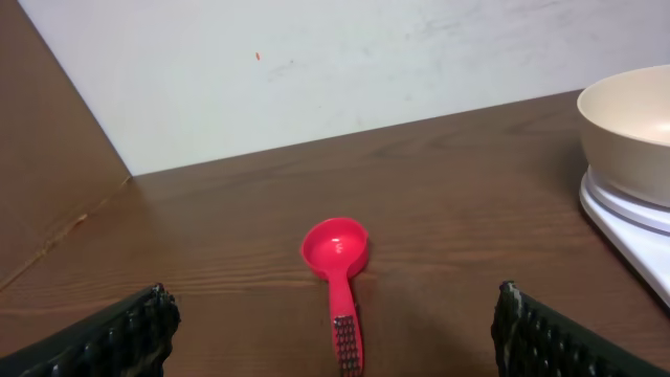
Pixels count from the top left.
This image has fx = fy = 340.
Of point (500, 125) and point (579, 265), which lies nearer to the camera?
Point (579, 265)
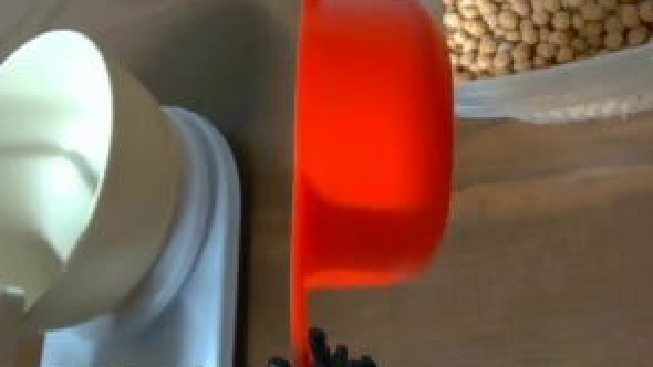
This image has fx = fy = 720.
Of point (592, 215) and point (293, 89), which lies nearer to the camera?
Point (592, 215)
